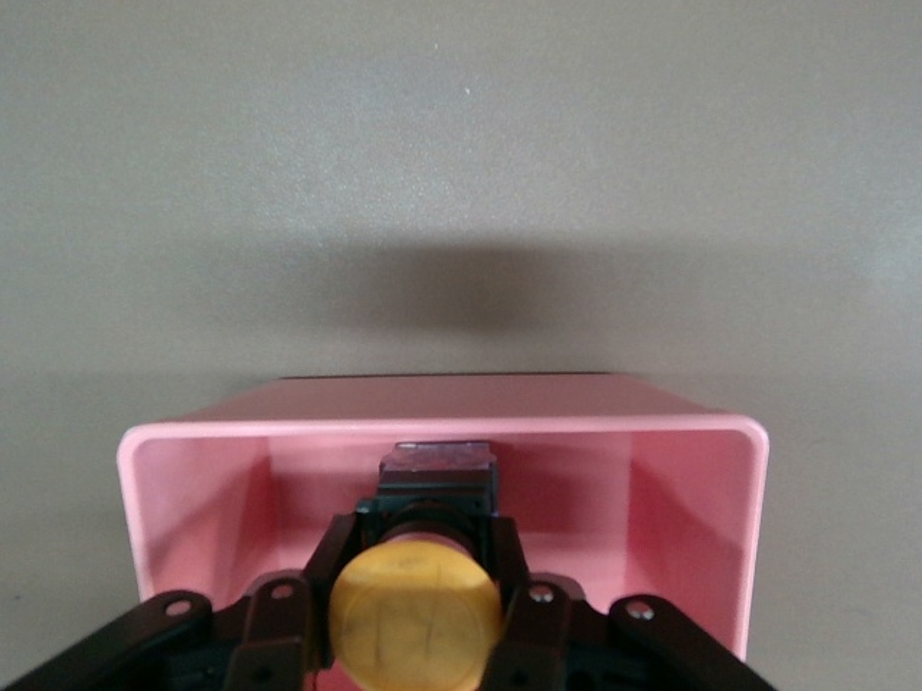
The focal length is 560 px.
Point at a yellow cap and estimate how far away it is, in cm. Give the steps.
Pixel: (414, 605)
Edge pixels: (329, 615), (502, 615)
Size in pixels = 502 − 329 = 173 px
Real size ≈ 3.6 cm
Distance from the camera = focal length × real size ÷ size in pixels = 560 × 3.6 ÷ 173 = 11.7 cm
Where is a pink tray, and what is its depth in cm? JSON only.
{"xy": [631, 482], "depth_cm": 19.4}
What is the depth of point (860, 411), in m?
0.194
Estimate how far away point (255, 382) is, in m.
0.187
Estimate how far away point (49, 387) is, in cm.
18.6
